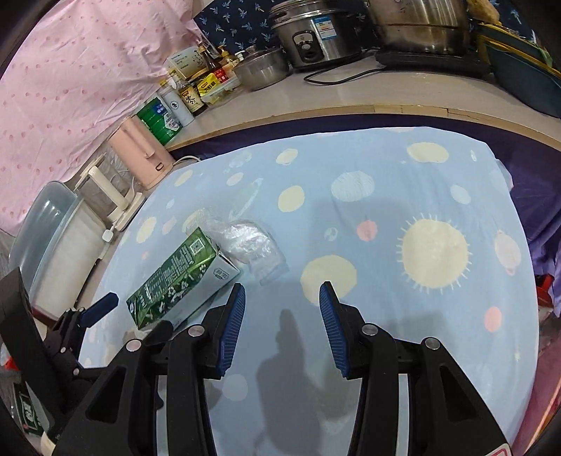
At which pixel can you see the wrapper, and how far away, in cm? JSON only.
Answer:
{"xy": [250, 247], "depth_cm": 21.1}

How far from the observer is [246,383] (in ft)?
0.465

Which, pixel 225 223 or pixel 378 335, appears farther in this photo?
pixel 225 223

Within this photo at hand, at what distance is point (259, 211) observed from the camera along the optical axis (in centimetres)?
25.1

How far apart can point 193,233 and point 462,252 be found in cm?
23.8

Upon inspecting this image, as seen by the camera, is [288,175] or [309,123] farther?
[309,123]

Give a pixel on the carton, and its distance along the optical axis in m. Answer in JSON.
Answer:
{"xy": [182, 276], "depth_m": 0.172}

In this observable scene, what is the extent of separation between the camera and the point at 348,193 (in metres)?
0.211

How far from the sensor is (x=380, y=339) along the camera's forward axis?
70mm

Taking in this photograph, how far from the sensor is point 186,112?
27.68 inches

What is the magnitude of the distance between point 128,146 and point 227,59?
22.92 inches

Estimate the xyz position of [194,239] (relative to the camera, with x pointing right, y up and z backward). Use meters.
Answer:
(-0.081, -0.003, -0.189)

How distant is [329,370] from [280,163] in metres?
0.256

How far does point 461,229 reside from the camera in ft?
0.456

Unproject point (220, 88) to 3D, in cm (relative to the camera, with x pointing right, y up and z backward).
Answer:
(-21.1, 50.6, -59.8)

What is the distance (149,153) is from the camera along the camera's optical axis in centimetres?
51.8

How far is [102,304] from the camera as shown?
165 mm

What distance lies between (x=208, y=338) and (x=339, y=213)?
6.48 inches
